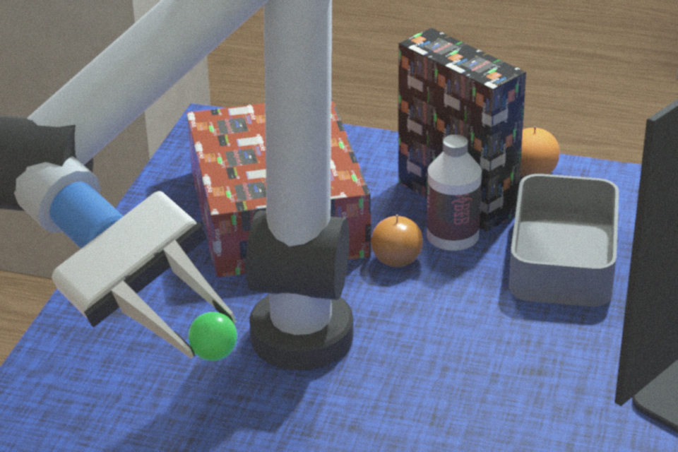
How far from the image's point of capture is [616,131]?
12.795 ft

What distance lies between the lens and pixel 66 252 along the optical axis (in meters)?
3.371

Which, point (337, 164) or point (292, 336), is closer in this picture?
point (292, 336)

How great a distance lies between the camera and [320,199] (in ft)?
5.423

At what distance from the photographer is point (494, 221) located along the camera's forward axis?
6.397ft

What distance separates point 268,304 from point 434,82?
360 millimetres

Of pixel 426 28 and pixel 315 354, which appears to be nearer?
pixel 315 354

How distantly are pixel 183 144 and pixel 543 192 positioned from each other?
1.698ft

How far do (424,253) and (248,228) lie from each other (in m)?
0.230

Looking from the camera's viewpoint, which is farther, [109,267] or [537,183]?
[537,183]

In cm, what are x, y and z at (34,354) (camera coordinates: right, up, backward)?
(-35.3, -14.9, -176.7)

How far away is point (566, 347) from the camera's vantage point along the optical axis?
175.9 cm

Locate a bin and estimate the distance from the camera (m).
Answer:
(564,237), 1.931 m

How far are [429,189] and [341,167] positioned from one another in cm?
11.3

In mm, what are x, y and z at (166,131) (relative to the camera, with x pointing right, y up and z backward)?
(-366, 201, -3222)

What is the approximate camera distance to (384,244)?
1.858 m

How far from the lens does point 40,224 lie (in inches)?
57.05

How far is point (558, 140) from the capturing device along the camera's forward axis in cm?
386.9

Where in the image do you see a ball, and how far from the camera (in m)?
(212, 336), 1.318 m
